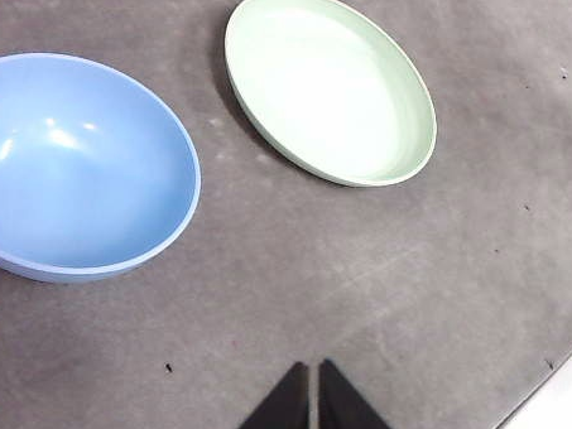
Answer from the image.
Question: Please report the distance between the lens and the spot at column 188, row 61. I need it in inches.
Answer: 17.9

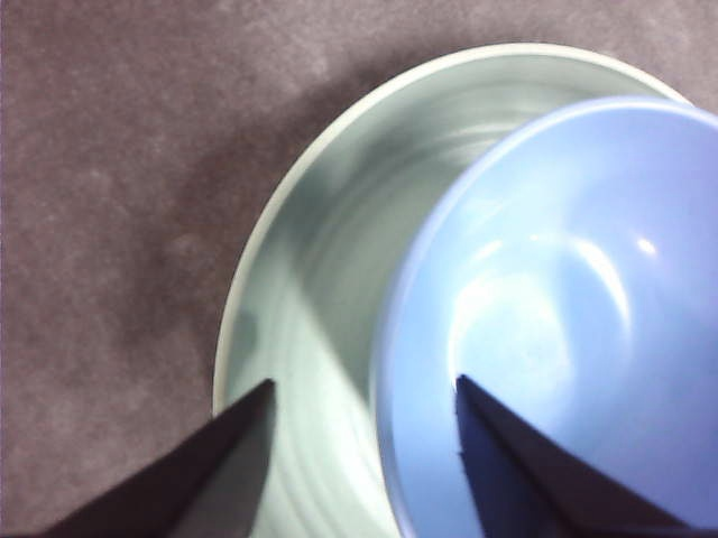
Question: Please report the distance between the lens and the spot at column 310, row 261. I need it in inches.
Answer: 5.8

